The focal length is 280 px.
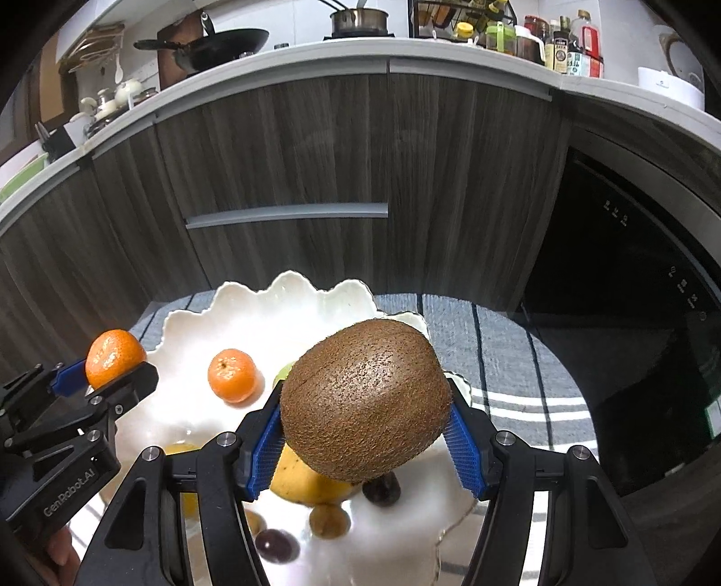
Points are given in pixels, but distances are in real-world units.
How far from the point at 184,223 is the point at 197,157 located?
21.9 cm

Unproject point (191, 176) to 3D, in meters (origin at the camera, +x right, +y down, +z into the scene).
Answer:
(-0.455, -0.352, 0.564)

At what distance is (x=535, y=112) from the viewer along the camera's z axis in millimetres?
396

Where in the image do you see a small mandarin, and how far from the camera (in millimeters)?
(232, 375), 205 millimeters

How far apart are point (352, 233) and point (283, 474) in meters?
0.603

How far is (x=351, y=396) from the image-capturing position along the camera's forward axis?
0.078 metres

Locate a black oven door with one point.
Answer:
(631, 293)

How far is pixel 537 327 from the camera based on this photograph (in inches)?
24.43

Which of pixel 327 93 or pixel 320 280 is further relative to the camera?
pixel 320 280

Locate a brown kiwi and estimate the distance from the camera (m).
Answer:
[365, 400], 0.077 m

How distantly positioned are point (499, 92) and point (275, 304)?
0.582 metres

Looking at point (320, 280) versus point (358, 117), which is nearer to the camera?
point (358, 117)

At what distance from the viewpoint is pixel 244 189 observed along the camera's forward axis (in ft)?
1.973

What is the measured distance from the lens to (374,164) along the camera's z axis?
0.550 m

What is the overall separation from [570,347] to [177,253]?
115.0 centimetres

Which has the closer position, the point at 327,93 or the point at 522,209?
the point at 327,93

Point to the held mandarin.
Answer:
(114, 357)

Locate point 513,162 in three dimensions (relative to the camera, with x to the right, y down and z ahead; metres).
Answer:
(0.333, -0.332, 0.495)

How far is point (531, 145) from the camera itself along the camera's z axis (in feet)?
1.497

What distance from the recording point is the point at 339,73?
1.314ft

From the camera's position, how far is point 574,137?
372 millimetres
